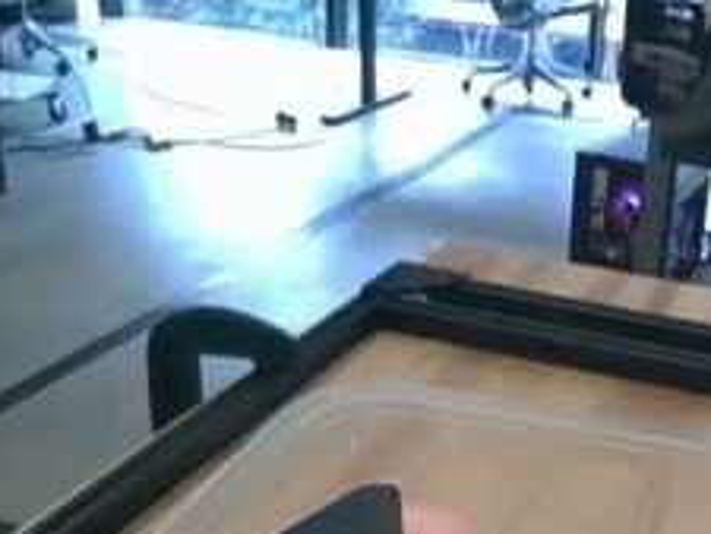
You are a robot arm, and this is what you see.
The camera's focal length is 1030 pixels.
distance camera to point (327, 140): 15ft
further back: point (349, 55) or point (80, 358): Point (349, 55)
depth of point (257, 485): 1ft
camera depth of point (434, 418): 1ft
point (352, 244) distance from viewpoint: 11ft
